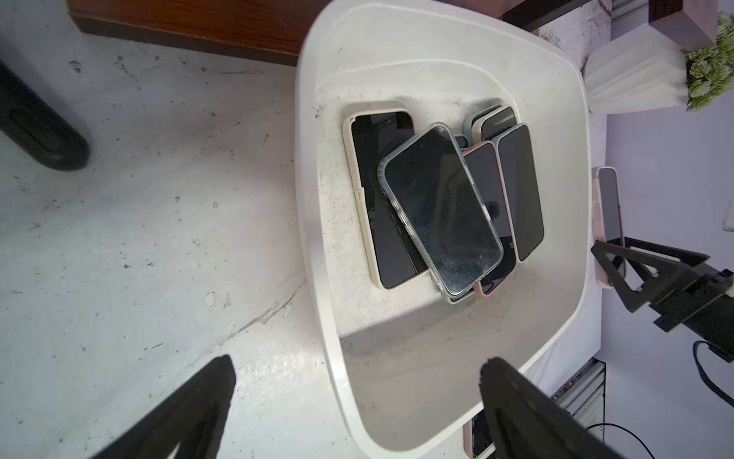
Prompt: Need the left-right offset of the phones wrt the fingertips. [millimetres] Roughly is fine.
Response: 72 millimeters right

Prompt: Is the phones beyond where the jaws end up after a 200 millimeters advance along their pointing direction?
Response: no

